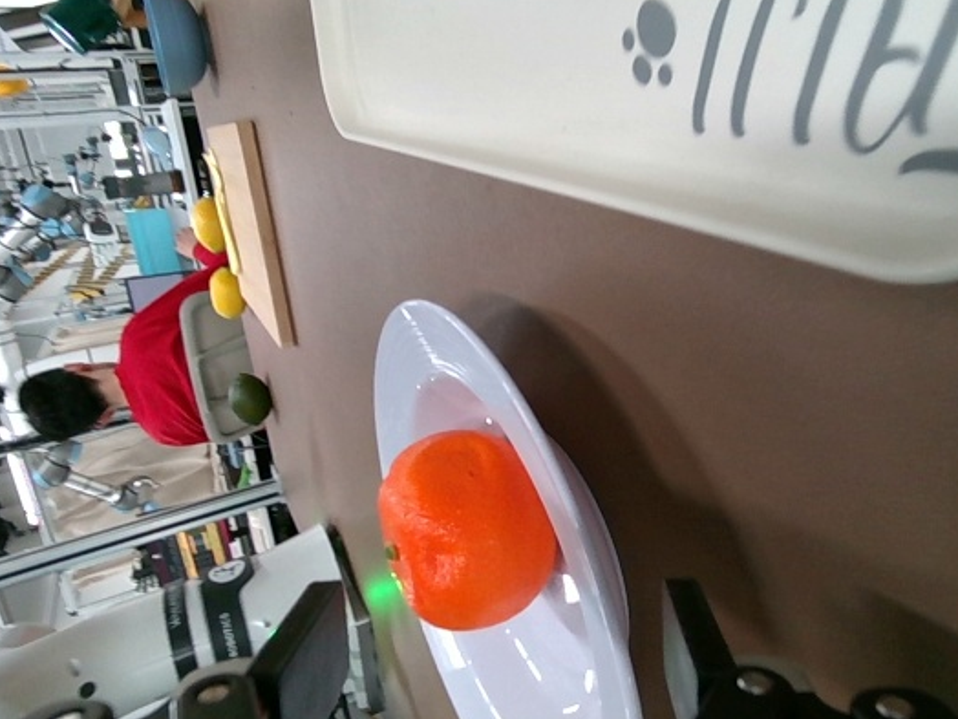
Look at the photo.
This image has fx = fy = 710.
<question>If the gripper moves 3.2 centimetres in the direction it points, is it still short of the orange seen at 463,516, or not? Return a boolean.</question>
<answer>true</answer>
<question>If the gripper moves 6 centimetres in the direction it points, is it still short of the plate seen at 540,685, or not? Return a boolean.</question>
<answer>true</answer>
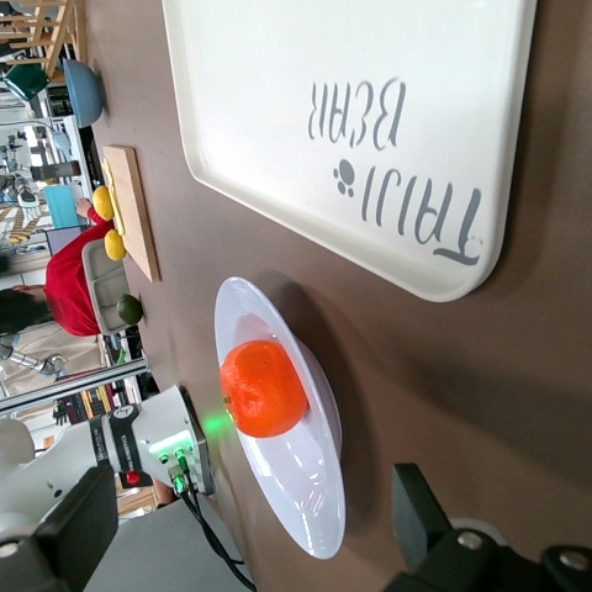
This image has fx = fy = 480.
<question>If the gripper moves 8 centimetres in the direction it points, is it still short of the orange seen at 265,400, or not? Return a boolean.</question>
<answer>true</answer>
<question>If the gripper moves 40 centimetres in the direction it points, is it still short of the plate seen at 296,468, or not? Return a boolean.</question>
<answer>false</answer>
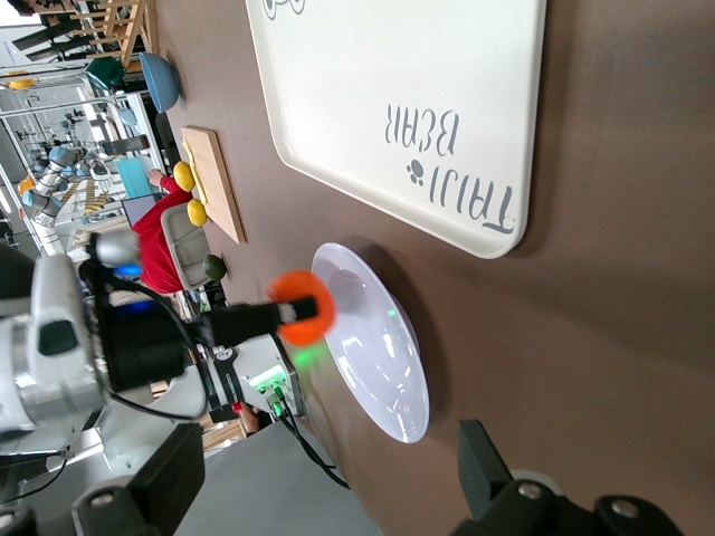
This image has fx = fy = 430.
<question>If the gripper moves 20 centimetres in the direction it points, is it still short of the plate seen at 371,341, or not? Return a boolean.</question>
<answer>true</answer>
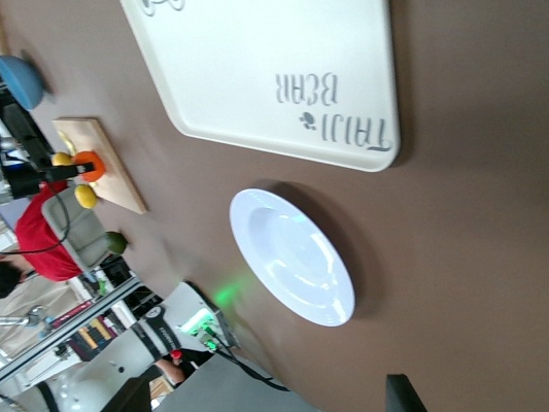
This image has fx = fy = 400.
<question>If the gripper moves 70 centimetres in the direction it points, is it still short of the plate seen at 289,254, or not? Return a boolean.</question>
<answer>false</answer>
